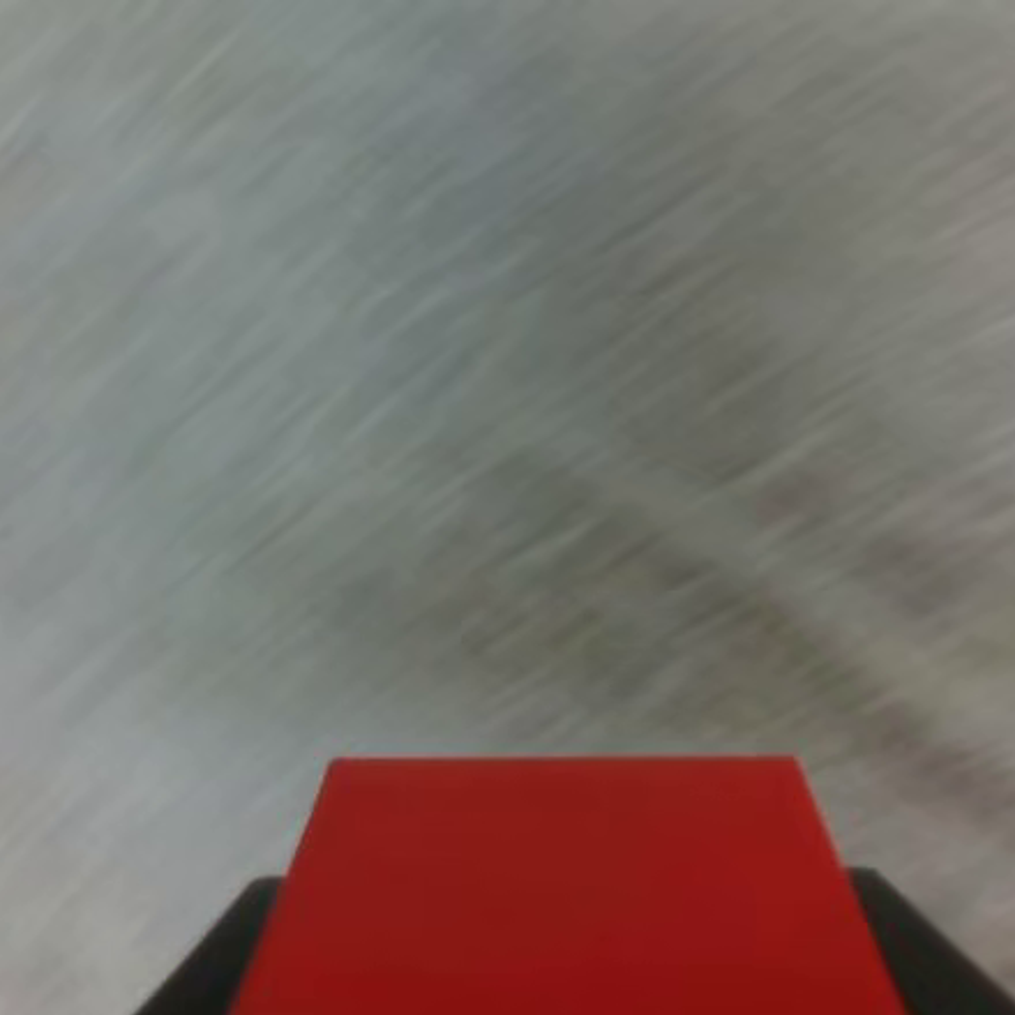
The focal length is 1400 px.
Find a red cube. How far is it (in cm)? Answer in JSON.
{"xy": [633, 933], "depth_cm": 9.0}
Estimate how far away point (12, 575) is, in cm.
28.8
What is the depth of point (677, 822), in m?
0.106
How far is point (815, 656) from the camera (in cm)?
28.8
